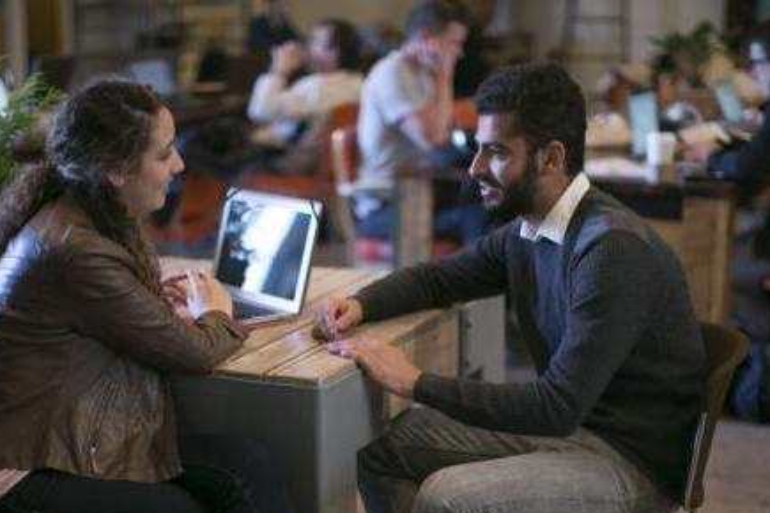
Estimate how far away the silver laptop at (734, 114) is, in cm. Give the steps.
Opposite edges: (725, 83), (746, 139)
True size ≈ 24.6 cm
Size in pixels = √((746 - 725)² + (139 - 83)²) = 60 px
Focal length ≈ 1490 px
Distance = focal length · true size / size in pixels = 1490 · 24.6 / 60 = 610.9 cm
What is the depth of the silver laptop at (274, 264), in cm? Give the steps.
Opposite edges: (273, 193), (252, 323)
True size ≈ 24.1 cm
Size in pixels = √((273 - 252)² + (323 - 193)²) = 132 px
Distance = focal length · true size / size in pixels = 1490 · 24.1 / 132 = 272.0 cm
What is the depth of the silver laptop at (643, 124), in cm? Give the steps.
Opposite edges: (639, 92), (645, 156)
True size ≈ 22.0 cm
Size in pixels = √((645 - 639)² + (156 - 92)²) = 64 px
Distance = focal length · true size / size in pixels = 1490 · 22.0 / 64 = 512.2 cm
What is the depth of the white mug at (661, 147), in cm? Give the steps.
Opposite edges: (660, 131), (660, 166)
True size ≈ 11.5 cm
Size in pixels = 166 - 131 = 35 px
Distance = focal length · true size / size in pixels = 1490 · 11.5 / 35 = 489.6 cm
